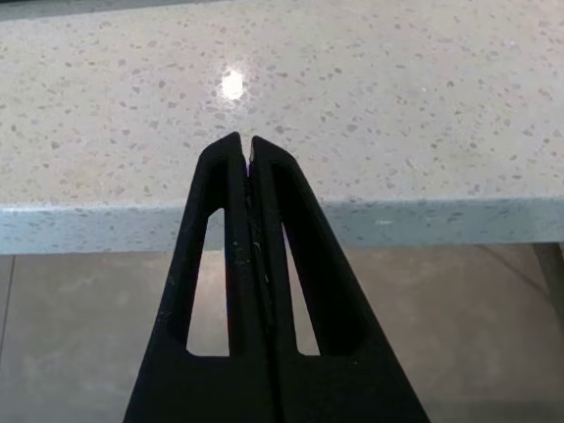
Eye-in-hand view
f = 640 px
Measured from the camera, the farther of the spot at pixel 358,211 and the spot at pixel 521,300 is the spot at pixel 521,300.
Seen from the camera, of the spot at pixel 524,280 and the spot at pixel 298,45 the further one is the spot at pixel 524,280.
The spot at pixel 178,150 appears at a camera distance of 11.1 in.
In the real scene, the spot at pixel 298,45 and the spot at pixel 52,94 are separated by 4.8 in, point to point.
